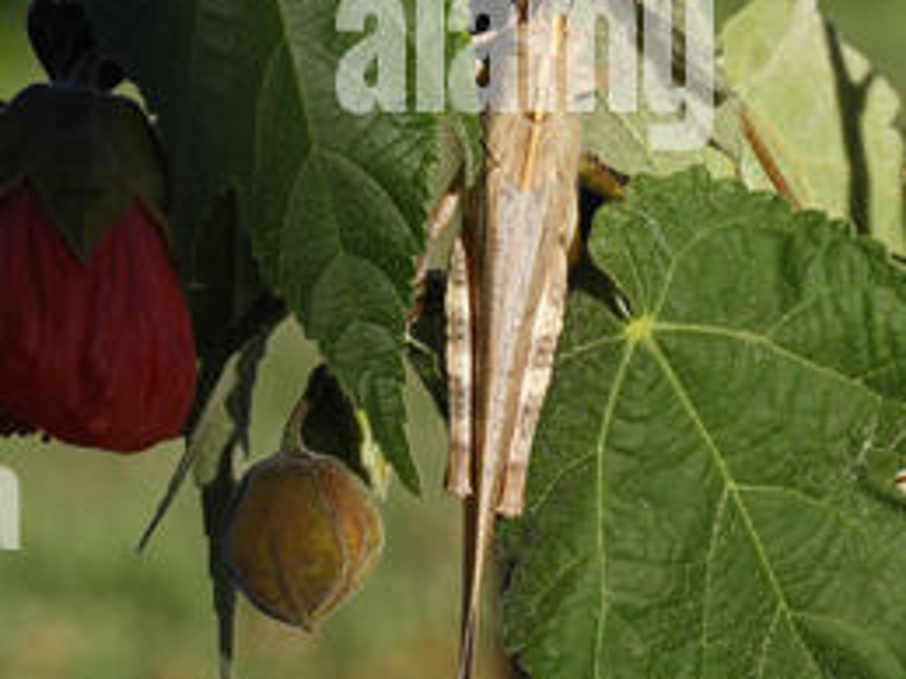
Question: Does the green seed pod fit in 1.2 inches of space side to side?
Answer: yes

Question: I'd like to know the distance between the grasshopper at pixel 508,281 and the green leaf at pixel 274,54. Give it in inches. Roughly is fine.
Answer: 1 inch

